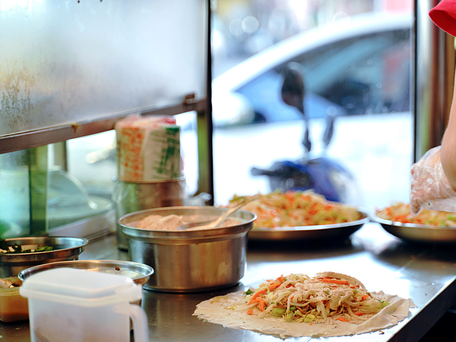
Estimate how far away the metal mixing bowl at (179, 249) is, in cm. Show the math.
Endpoints: (119, 219), (255, 219)
True size ≈ 22.7 cm
Size in the image = 255 - 119 = 136 px
Focal length ≈ 1440 px
Depth = focal length × true size / size in the image = 1440 × 22.7 / 136 = 240.4 cm
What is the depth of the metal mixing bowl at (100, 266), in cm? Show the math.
Endpoints: (21, 270), (150, 275)
True size ≈ 20.5 cm
Size in the image = √((150 - 21)² + (275 - 270)²) = 129 px
Depth = focal length × true size / size in the image = 1440 × 20.5 / 129 = 228.8 cm
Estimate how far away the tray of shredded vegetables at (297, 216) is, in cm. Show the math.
Endpoints: (253, 221), (368, 221)
True size ≈ 22.4 cm
Size in the image = 368 - 253 = 115 px
Depth = focal length × true size / size in the image = 1440 × 22.4 / 115 = 280.5 cm
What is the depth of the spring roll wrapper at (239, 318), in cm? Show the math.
Endpoints: (192, 314), (408, 314)
True size ≈ 34.4 cm
Size in the image = 408 - 192 = 216 px
Depth = focal length × true size / size in the image = 1440 × 34.4 / 216 = 229.3 cm
